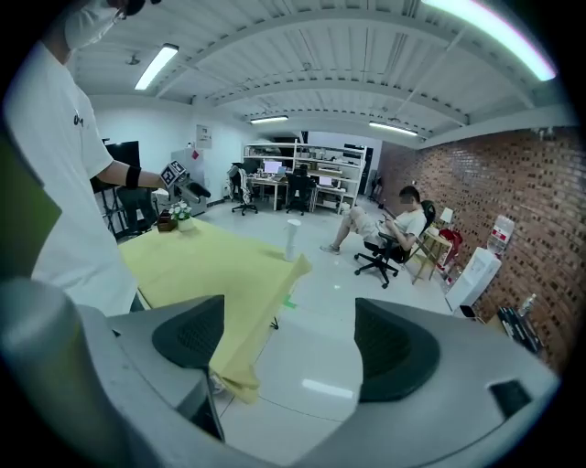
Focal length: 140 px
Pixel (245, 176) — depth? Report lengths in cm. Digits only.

274.3

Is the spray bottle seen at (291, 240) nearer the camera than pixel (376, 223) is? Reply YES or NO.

YES.

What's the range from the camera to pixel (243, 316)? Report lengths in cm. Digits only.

37.3

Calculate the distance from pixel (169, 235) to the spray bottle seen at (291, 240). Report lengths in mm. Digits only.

780

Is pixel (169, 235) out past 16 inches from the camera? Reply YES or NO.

YES.

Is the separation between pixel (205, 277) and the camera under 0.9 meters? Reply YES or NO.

YES.

